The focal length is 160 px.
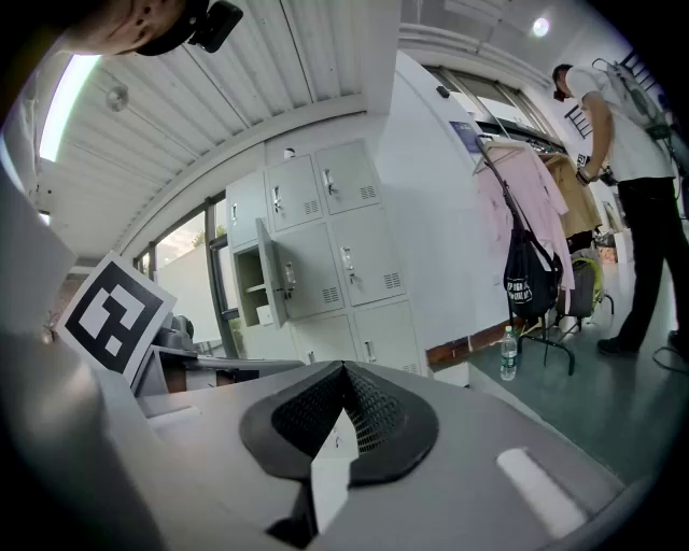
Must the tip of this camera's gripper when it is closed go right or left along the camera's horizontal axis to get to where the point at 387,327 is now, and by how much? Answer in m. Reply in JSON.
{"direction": "right", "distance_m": 0.193}

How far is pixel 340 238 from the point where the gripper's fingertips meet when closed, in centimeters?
66.1

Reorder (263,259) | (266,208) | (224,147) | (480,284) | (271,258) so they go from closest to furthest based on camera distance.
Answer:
(263,259) → (271,258) → (266,208) → (480,284) → (224,147)

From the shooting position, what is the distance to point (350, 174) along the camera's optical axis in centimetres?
73.2

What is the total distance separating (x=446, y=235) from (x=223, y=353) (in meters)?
2.69

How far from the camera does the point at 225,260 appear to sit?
1.61 meters

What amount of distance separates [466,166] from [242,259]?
1780 millimetres

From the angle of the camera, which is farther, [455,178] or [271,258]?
[455,178]

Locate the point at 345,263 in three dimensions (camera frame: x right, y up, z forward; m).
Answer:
(0.000, 0.060, 0.721)

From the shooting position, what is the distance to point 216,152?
1.28 meters

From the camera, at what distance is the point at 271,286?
1.779 feet

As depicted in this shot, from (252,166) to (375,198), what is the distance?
1.55 meters

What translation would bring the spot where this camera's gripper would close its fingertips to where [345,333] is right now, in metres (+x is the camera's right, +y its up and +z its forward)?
(0.007, -0.203, 0.606)

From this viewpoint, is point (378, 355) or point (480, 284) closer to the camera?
point (378, 355)

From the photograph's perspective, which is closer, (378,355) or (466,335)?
(378,355)

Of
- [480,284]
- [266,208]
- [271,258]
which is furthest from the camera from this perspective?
[480,284]

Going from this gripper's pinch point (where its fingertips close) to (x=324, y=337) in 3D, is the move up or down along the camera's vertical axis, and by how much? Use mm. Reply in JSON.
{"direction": "down", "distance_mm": 229}

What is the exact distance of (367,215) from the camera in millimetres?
715

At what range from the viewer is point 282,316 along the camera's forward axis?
615mm

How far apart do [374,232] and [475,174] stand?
36.18 inches

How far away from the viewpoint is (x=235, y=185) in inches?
32.28

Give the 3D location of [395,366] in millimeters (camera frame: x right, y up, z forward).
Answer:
(234, -415, 679)

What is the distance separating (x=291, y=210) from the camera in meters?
0.77

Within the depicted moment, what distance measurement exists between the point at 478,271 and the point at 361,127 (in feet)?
4.97

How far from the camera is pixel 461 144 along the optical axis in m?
0.99

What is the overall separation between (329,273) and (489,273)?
1139 millimetres

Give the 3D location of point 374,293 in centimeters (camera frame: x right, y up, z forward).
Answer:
(12.7, -7.3, 70.1)
